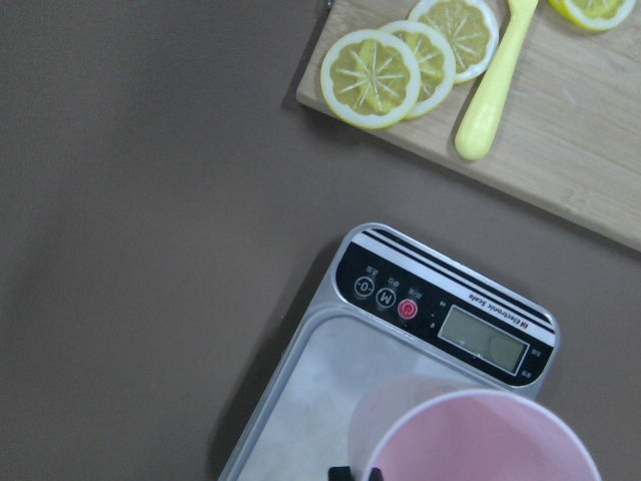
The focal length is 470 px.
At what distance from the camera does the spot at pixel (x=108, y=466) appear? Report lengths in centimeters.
28.2
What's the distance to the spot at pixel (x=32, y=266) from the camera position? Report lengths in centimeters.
27.9
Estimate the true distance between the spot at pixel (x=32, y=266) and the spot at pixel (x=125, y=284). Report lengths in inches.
2.2
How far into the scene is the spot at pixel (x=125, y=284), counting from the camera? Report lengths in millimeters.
284
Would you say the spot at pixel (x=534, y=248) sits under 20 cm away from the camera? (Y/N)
N
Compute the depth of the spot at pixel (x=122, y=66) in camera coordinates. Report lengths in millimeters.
285
